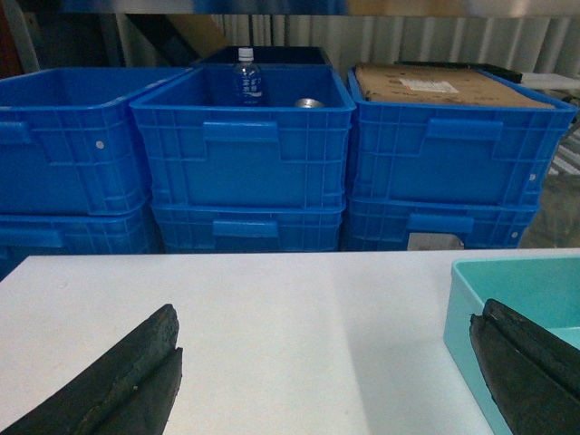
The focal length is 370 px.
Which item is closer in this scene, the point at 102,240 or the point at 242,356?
the point at 242,356

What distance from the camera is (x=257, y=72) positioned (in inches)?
30.93

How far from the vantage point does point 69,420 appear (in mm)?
61

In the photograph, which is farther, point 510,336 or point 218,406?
point 218,406

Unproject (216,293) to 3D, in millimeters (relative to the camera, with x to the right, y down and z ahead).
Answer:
(-110, 87, 489)

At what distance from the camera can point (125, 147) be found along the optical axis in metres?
0.521

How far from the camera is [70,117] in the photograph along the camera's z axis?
1.540 feet

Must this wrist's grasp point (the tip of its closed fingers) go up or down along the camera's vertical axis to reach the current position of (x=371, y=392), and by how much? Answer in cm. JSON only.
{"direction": "down", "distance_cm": 13.9}

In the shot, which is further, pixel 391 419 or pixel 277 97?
pixel 277 97

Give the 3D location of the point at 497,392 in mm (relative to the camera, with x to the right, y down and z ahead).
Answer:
(50, 41, 91)

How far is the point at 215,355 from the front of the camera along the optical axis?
1.309 feet

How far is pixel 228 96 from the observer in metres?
0.868

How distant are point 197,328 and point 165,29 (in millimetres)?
1123

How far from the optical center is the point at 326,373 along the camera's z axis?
0.379 metres

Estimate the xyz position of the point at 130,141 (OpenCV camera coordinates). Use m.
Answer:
(-0.242, -0.124, 0.525)

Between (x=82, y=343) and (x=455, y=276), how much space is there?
1.348 ft

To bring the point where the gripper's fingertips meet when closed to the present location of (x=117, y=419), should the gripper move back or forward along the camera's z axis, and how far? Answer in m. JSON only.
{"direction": "back", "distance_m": 0.030}

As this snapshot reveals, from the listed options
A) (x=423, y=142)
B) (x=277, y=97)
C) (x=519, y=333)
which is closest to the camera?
(x=519, y=333)

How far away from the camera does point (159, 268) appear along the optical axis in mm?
531

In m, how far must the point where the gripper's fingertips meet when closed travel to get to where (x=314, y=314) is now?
0.364

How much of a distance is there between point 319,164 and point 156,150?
23.9 centimetres

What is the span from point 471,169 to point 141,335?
0.591m

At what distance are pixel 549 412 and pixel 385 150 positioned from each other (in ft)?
1.721

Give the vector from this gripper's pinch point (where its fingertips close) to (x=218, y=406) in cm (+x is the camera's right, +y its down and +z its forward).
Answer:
(-8.4, 14.7, 24.7)

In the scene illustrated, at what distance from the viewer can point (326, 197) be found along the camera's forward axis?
1.879ft

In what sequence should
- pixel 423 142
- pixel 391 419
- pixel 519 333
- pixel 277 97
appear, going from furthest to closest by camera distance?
1. pixel 277 97
2. pixel 423 142
3. pixel 391 419
4. pixel 519 333

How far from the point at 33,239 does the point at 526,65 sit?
2292 millimetres
